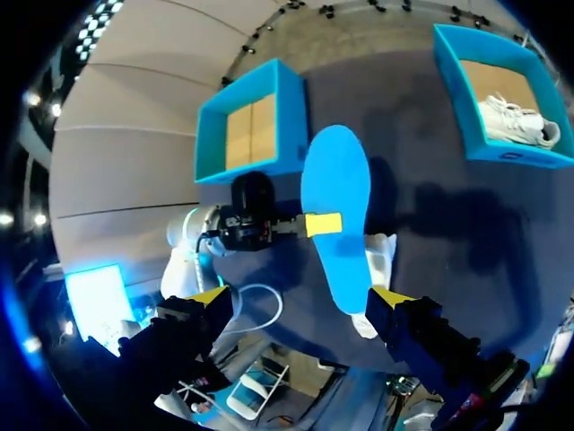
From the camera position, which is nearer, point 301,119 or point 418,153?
point 418,153

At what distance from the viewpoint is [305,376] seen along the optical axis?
1611mm

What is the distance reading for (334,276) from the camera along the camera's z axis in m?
0.237

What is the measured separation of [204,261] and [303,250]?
29.1 cm

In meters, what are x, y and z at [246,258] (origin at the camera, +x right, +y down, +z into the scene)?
(-0.200, 0.138, 0.672)

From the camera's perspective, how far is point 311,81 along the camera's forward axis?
0.459 metres

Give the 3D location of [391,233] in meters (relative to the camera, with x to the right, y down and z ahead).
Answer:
(0.215, 0.028, 0.408)

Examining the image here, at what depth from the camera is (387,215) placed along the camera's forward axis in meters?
0.410

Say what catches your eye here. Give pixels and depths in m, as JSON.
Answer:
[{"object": "shoe", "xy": [377, 261], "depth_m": 0.364}, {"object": "insole", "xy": [336, 206], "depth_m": 0.219}]

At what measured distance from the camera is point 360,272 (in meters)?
0.220

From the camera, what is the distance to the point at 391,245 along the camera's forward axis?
0.383 m

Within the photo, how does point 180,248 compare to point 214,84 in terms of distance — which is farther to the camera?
point 214,84

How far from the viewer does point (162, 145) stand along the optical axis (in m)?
1.229

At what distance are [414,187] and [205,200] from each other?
0.805 m

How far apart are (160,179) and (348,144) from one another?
1.740 m

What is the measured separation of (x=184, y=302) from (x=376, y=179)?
1.433 ft

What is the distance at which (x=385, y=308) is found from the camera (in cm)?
8.7

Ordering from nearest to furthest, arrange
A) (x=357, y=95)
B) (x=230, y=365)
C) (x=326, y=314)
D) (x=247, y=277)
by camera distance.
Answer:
(x=357, y=95)
(x=326, y=314)
(x=247, y=277)
(x=230, y=365)
